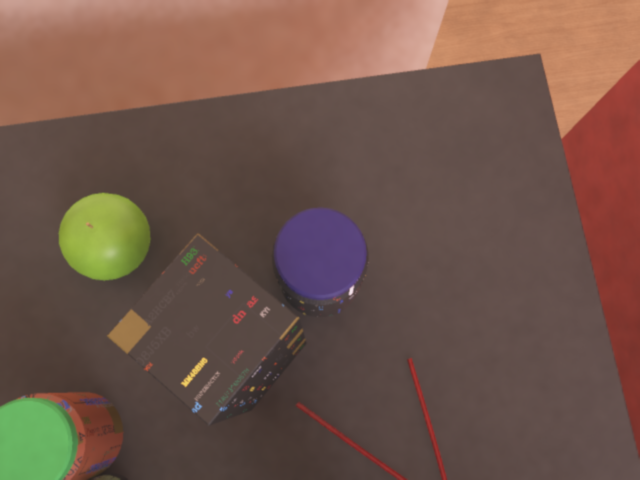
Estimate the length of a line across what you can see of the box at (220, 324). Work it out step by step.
Real size: about 7.7 cm
Edges: (165, 387), (257, 283)
Apparent size = sqrt((257 - 165)^2 + (387 - 283)^2) = 139 px
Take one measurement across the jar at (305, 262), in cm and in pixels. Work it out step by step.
Real size: about 7.2 cm
Edges: (272, 262), (367, 262)
Apparent size = 367 - 272 = 95 px
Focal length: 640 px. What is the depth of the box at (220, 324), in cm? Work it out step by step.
Distance = focal length * real size / apparent size = 640 * 7.7 / 139 = 35.5 cm
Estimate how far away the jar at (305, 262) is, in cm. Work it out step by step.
Distance = focal length * real size / apparent size = 640 * 7.2 / 95 = 48.5 cm
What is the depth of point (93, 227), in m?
0.541
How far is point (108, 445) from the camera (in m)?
0.529
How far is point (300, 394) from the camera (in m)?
0.581
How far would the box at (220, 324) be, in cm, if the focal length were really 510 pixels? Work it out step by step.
Distance = focal length * real size / apparent size = 510 * 7.7 / 139 = 28.3 cm
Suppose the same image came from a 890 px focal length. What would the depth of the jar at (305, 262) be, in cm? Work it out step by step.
Distance = focal length * real size / apparent size = 890 * 7.2 / 95 = 67.5 cm
